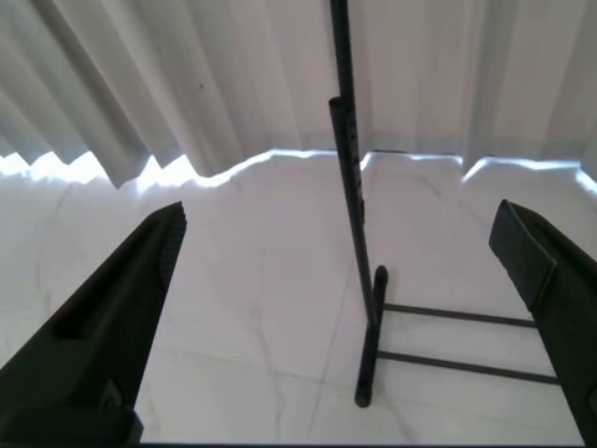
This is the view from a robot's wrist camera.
> Camera distance of point (458, 424)? In centimeters, please. Just the number.
91.2
> Find the distance between point (323, 290) and the camera. In centimeters, please. Just the number.
117.7
> Which is at a greater distance from the camera, point (134, 127) or point (485, 428)?
point (134, 127)
> How far is point (177, 115) from where the picture was taken? In centimeters, please. Just the number.
127.0
> How far away from the viewer does point (330, 75) sit? In centimeters, please. Just the number.
113.9
> Depth to point (407, 107), please. In centimeters, please. Just the number.
120.4
